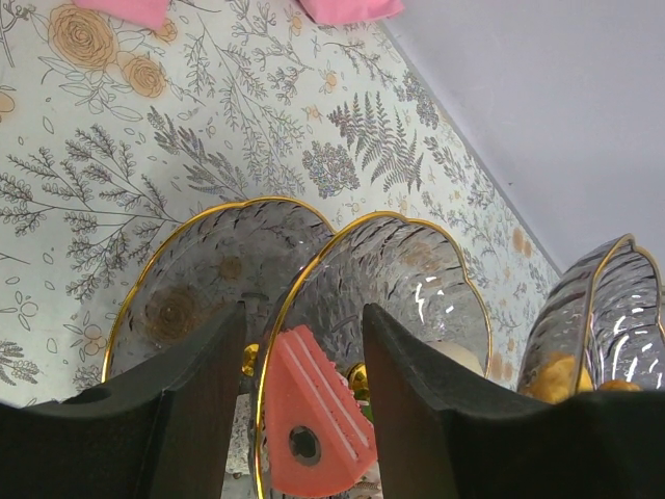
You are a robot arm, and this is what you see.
**How far back from the lens is the spot at (576, 182)? Write numbers in words.**
twenty-five inches

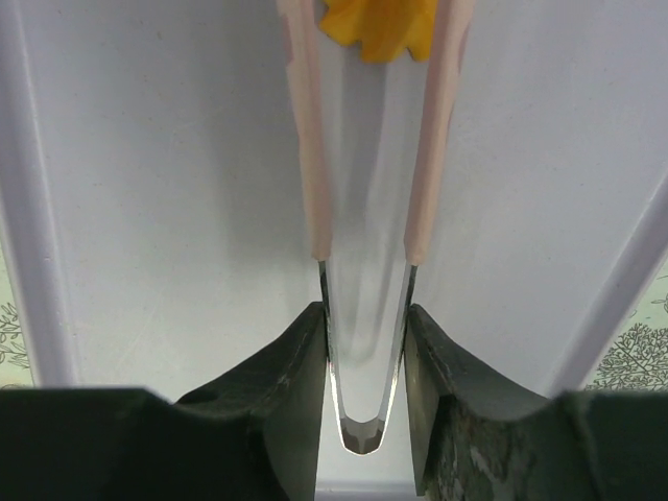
**How far back from the lens is the spot at (256, 49)? Write numbers in words.**
five inches

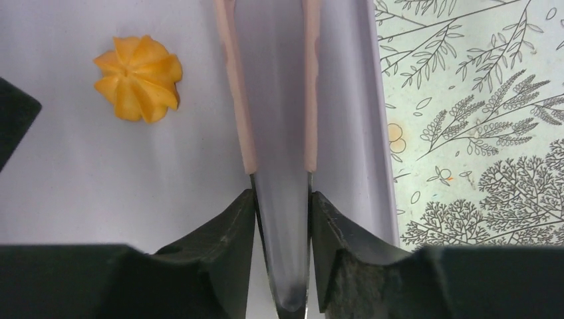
**How far back from the lens is the spot at (131, 103)? Write numbers in words.**
six inches

